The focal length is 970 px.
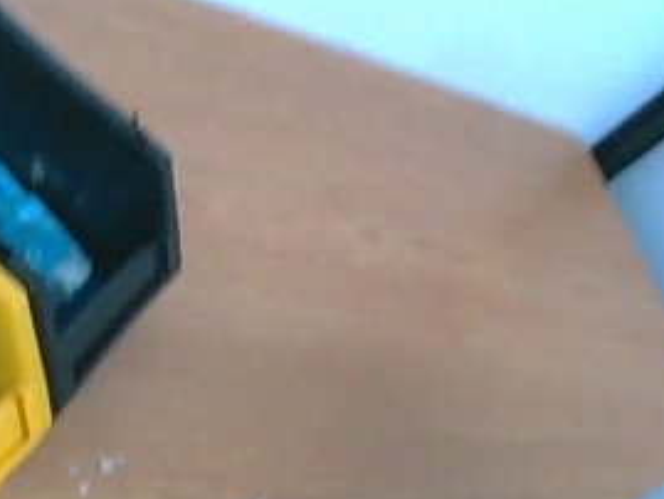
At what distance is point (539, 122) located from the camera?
925mm

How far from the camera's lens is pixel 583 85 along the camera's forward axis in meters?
0.905

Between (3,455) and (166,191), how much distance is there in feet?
0.489

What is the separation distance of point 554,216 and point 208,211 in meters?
0.370

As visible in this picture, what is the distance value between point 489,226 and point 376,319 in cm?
19.1

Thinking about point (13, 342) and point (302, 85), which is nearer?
point (13, 342)

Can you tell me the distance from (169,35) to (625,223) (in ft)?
1.553

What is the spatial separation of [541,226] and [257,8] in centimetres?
28.9

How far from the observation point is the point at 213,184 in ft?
1.898

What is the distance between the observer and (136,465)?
0.429 m

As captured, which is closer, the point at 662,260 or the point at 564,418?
the point at 564,418

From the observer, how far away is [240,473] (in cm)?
46.4

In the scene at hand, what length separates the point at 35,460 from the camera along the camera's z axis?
15.63 inches

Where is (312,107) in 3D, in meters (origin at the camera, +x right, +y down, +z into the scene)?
(-0.015, -0.101, 0.697)

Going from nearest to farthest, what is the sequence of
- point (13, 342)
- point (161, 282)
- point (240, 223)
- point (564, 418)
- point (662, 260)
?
point (13, 342) < point (161, 282) < point (240, 223) < point (564, 418) < point (662, 260)

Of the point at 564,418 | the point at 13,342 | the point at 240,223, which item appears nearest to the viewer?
the point at 13,342

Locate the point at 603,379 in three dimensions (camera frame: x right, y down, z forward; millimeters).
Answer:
(195, 95, 725)

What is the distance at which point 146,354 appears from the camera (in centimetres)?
46.9

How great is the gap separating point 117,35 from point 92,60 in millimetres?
37

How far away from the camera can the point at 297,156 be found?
0.648 metres

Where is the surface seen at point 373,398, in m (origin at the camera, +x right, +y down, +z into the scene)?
(0.023, 0.085, 0.557)

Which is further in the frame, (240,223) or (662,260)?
(662,260)

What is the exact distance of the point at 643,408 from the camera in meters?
0.737
